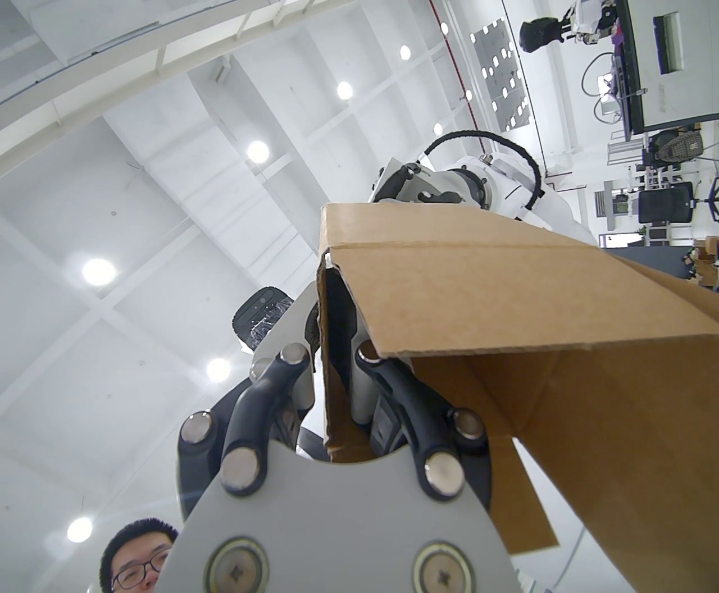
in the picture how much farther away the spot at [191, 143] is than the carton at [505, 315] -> Around 2.76 m
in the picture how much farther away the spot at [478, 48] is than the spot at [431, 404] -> Around 4.60 m
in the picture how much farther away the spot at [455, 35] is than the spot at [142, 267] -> Around 1.97 m
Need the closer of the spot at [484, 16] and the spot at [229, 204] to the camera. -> The spot at [229, 204]
